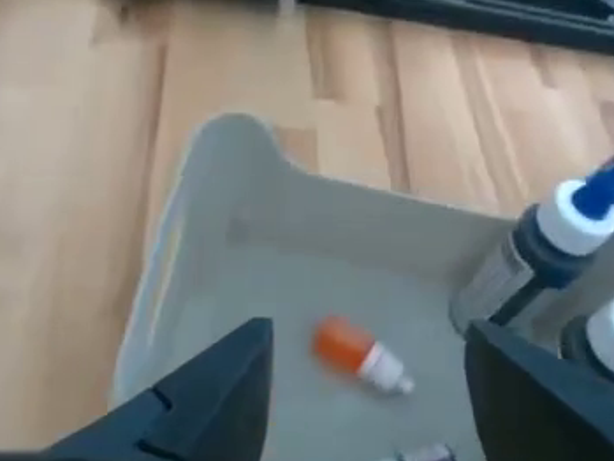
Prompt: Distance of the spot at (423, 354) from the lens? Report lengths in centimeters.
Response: around 27.1 cm

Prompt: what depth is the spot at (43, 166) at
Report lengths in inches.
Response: around 11.5 in

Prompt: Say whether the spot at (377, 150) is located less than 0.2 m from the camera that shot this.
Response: no

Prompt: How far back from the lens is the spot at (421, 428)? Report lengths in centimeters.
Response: around 24.9 cm

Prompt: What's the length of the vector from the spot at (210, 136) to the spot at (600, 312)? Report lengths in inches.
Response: around 6.1 in

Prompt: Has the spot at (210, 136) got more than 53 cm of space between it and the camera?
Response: no

